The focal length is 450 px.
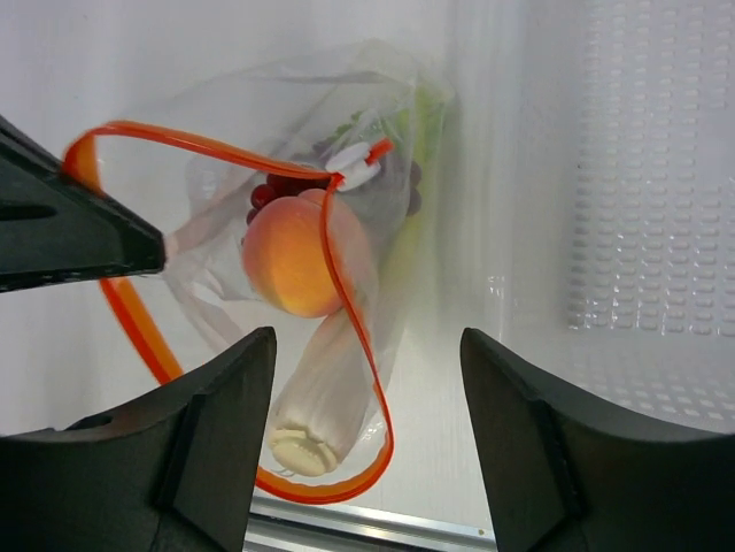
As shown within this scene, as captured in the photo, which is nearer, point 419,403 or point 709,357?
point 709,357

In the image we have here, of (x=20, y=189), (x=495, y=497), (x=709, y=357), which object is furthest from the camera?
(x=709, y=357)

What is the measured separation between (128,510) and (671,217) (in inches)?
13.92

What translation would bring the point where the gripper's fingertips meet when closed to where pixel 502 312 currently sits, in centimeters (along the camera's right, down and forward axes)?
(10.4, 0.5, 20.3)

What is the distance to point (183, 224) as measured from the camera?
46.5cm

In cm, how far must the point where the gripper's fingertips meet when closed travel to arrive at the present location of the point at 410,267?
23.4

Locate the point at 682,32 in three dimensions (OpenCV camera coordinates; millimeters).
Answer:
(214, -171, 307)

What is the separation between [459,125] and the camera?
36.4 centimetres

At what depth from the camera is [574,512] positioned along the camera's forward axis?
6.8cm

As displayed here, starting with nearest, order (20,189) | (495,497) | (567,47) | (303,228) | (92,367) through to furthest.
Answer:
(495,497)
(20,189)
(303,228)
(567,47)
(92,367)

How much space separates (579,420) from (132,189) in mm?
529

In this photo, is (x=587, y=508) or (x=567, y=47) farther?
(x=567, y=47)

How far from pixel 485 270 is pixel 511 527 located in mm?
272

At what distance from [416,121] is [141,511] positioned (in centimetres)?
35.6

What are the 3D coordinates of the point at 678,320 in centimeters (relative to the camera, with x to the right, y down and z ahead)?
(21.1, 2.7, 30.7)

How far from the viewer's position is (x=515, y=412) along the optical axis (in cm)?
9.5

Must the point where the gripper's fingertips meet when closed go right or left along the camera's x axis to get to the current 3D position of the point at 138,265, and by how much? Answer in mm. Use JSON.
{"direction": "left", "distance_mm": 80}

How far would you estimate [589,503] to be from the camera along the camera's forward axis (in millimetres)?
63

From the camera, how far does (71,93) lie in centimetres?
52.8

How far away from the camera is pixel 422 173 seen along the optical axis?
14.77 inches

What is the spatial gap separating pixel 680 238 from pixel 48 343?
0.660 meters

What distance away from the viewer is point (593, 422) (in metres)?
0.072

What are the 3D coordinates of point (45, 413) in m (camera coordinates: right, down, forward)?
(-0.402, 0.163, 0.546)

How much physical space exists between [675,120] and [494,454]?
30.8cm

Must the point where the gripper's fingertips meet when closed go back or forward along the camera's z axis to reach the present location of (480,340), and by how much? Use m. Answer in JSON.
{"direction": "back", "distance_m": 0.020}

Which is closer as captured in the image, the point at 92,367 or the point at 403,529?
the point at 403,529

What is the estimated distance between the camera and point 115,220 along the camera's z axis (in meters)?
0.150
